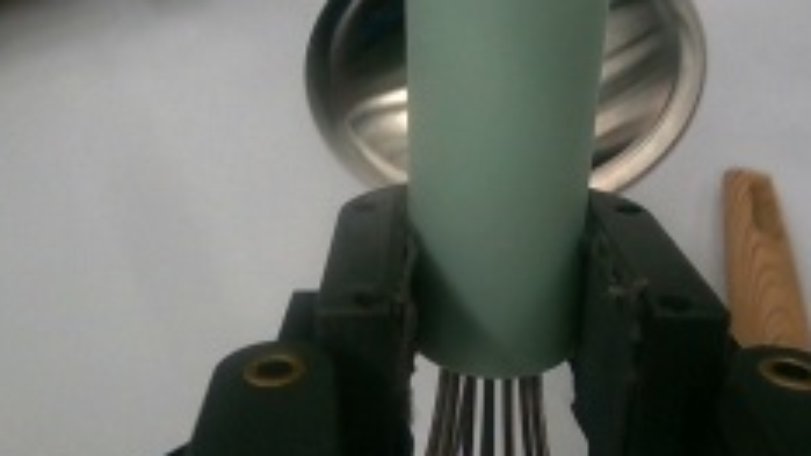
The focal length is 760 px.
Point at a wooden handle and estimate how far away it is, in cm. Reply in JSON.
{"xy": [764, 297], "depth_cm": 20.8}
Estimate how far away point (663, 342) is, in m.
0.07
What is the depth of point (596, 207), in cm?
9.7
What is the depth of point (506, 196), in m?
0.09
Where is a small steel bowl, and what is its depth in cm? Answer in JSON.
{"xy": [652, 74], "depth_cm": 26.8}
